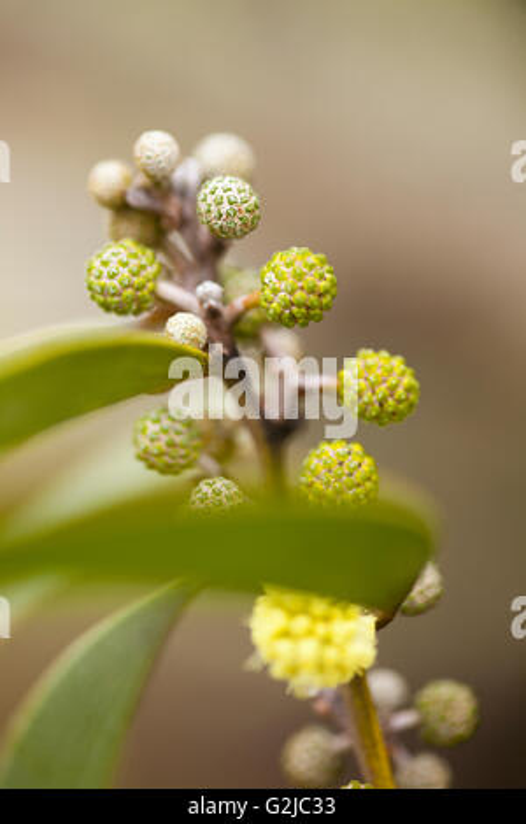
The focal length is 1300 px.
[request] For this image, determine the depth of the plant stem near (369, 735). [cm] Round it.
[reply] In camera coordinates, the plant stem near (369, 735) has a depth of 8 centimetres.
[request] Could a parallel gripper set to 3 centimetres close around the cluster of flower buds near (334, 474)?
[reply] Yep.
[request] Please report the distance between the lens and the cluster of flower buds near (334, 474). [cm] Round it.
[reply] Seen from the camera, the cluster of flower buds near (334, 474) lies at a depth of 8 centimetres.
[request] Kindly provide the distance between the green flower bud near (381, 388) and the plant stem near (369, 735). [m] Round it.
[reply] The green flower bud near (381, 388) and the plant stem near (369, 735) are 0.02 metres apart.
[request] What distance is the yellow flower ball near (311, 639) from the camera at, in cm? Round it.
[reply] The yellow flower ball near (311, 639) is at a depth of 7 centimetres.
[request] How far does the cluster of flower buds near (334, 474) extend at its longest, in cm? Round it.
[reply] The true length of the cluster of flower buds near (334, 474), not its pixel size, is 4 centimetres.
